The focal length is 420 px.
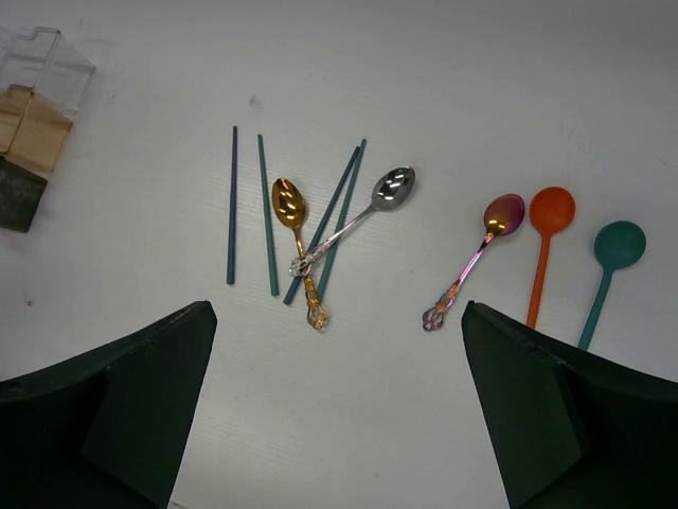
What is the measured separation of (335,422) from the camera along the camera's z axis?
15.79 inches

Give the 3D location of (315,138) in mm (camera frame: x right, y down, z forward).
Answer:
(-23, -128, 468)

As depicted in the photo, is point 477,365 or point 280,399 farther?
point 280,399

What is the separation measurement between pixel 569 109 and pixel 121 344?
0.469 meters

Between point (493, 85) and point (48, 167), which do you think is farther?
point (48, 167)

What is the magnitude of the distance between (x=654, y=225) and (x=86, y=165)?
62.8 cm

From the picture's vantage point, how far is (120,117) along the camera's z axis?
52.0 centimetres

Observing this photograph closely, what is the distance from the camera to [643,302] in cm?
37.7

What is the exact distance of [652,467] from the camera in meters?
0.059

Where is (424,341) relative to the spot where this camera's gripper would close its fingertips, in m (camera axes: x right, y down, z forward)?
(0.086, 0.065, 0.254)

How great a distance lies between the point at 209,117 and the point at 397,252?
0.913 ft

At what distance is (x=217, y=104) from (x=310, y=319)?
0.282 metres

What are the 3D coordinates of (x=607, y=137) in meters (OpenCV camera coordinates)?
(0.273, -0.116, 0.413)

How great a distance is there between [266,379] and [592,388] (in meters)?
0.382

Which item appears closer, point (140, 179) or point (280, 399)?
point (280, 399)

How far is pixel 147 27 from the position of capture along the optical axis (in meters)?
0.542

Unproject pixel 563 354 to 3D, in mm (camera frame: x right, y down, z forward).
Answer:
(50, 23, 92)

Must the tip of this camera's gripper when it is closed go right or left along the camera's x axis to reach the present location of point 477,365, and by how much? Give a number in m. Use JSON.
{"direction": "right", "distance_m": 0.045}

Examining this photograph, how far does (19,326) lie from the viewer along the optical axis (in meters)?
0.482

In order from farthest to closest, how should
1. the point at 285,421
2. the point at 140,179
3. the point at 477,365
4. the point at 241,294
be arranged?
the point at 140,179 > the point at 241,294 > the point at 285,421 > the point at 477,365

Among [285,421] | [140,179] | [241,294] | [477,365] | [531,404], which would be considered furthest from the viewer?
[140,179]

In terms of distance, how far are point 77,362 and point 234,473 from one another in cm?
37.3

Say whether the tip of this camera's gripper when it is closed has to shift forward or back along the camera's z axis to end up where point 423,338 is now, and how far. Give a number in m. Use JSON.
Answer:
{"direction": "forward", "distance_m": 0.254}

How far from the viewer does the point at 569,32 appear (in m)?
0.442

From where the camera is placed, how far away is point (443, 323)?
40.3 centimetres

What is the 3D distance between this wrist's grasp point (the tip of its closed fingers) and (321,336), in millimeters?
279

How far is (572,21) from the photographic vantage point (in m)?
0.444
